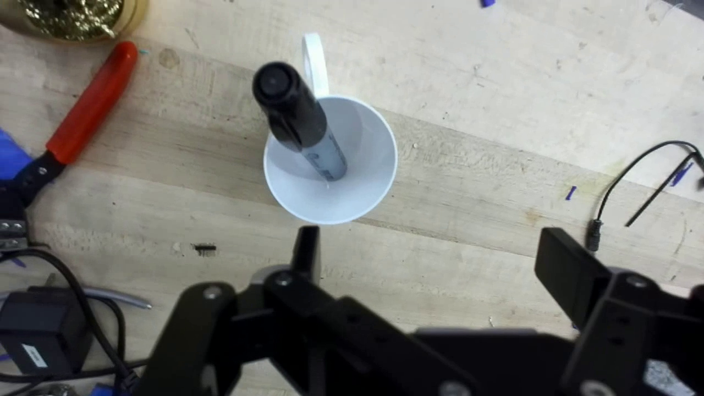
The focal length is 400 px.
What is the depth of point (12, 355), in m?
0.27
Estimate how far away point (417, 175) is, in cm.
32.3
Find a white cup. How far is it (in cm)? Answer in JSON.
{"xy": [323, 202], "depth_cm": 24.9}
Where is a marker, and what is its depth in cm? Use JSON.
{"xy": [289, 105], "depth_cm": 15.4}
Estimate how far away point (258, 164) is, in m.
0.29
